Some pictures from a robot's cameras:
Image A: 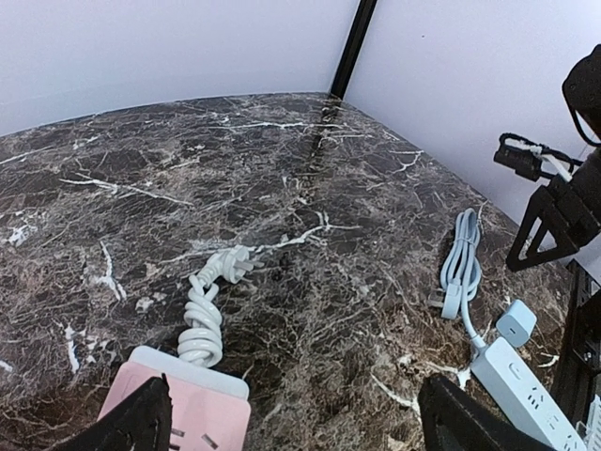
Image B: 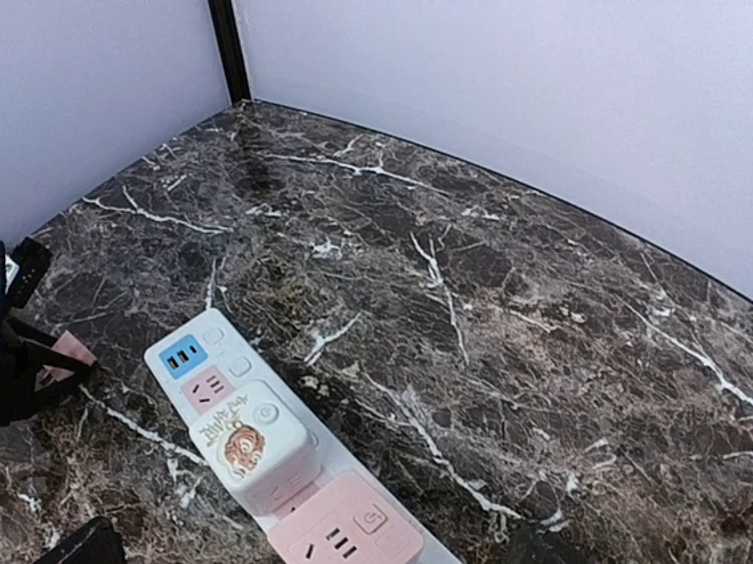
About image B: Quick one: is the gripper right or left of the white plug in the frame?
right

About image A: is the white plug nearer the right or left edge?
right

